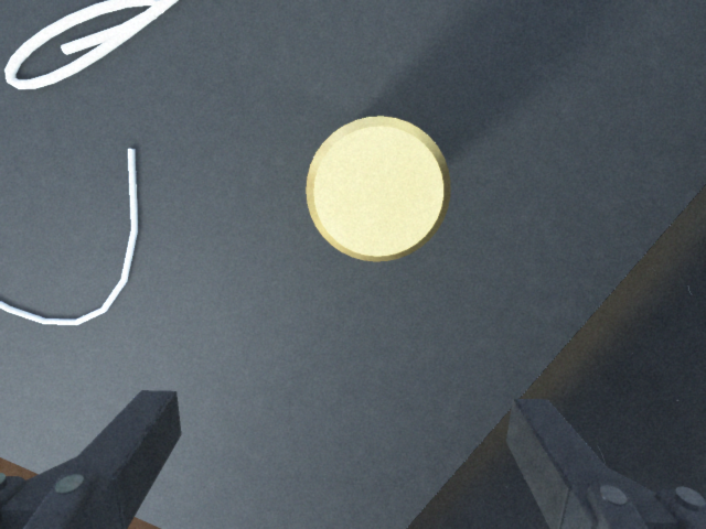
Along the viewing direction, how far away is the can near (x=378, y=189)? It's about 7.3 inches away.
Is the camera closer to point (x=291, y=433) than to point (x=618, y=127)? Nope
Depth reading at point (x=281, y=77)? 11.2 inches or so.
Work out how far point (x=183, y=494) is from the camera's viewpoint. Point (x=183, y=494) sits about 15.9 inches away.
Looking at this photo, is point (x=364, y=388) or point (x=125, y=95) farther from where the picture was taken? Looks like point (x=364, y=388).
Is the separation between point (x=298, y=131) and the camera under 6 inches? Nope
